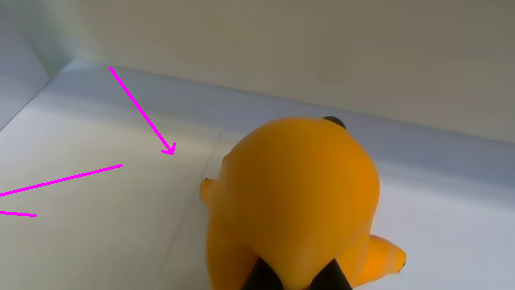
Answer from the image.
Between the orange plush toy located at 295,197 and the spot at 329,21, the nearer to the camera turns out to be the orange plush toy located at 295,197.
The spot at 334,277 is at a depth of 3.0 inches.
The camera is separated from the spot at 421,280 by 7.4 inches.
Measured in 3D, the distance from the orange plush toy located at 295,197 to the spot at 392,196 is 6.3 inches.
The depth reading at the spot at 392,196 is 8.9 inches.
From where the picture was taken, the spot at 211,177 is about 9.4 inches away.
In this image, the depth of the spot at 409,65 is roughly 9.1 inches.
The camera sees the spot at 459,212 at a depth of 8.5 inches.
